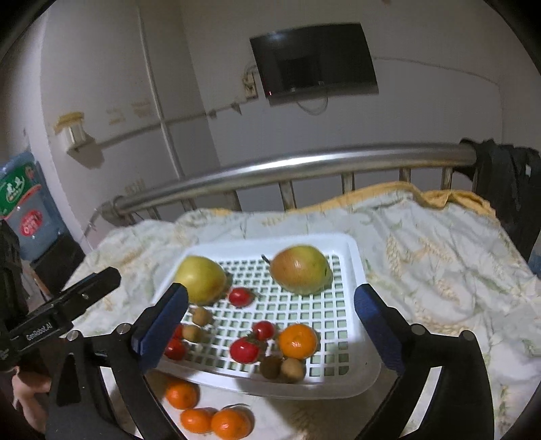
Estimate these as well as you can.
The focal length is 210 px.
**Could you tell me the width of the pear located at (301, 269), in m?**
0.074m.

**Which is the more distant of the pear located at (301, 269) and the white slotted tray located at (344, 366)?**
The pear.

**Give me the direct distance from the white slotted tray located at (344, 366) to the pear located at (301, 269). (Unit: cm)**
12.7cm.

